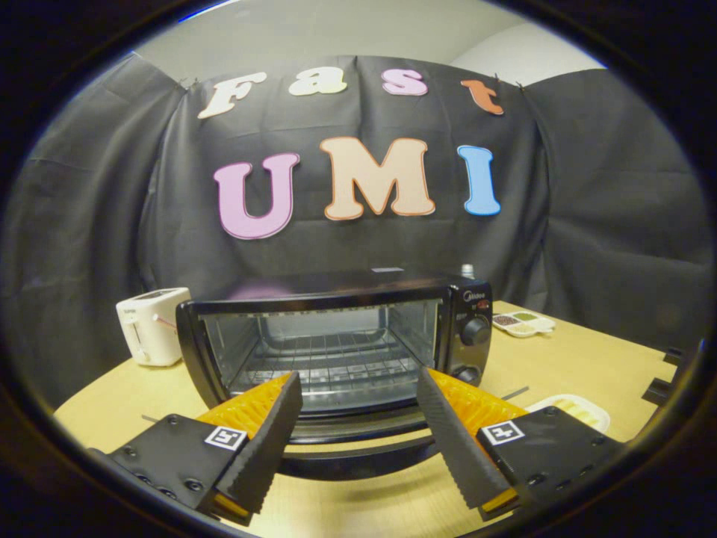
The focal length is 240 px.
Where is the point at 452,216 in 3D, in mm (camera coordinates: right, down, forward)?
(314, -206, 765)

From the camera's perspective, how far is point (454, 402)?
0.096m

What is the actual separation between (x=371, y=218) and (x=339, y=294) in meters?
0.558

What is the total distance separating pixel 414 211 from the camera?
0.746 meters

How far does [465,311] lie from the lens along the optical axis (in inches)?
9.43

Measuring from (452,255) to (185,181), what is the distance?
0.995 metres

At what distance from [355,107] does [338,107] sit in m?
0.061

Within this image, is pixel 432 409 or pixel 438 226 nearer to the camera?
pixel 432 409

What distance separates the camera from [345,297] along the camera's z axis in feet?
0.711

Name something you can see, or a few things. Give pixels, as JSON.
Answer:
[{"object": "counter", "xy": [574, 366]}, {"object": "toaster oven", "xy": [335, 351]}]

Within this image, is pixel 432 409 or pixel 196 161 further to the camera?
pixel 196 161

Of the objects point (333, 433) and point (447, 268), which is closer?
point (333, 433)

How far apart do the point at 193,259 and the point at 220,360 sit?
648 mm

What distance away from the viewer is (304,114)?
2.251 ft

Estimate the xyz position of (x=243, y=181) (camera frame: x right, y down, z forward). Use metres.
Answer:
(-0.373, -0.331, 0.688)

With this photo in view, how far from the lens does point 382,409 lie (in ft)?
0.772

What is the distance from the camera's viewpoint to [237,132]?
2.199ft

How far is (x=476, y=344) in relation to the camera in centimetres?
24.4
